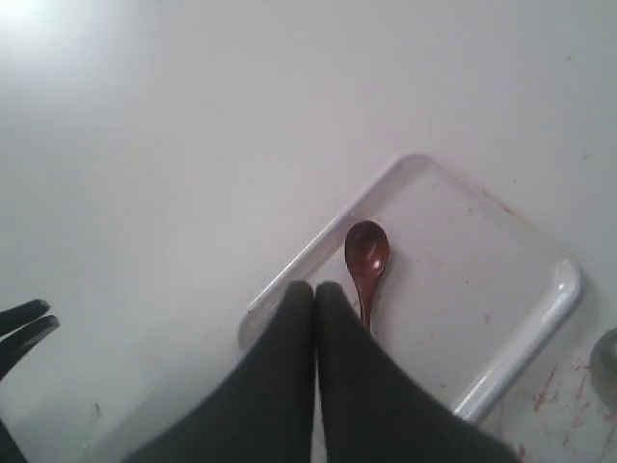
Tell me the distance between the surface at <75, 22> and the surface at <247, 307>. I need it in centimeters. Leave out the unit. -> 43.8
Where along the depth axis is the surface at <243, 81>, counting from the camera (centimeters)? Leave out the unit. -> 54.0
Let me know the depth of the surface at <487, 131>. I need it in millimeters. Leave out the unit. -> 478
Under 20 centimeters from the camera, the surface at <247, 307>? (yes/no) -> no
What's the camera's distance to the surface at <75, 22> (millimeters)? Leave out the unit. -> 607
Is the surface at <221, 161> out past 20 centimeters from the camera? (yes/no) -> yes
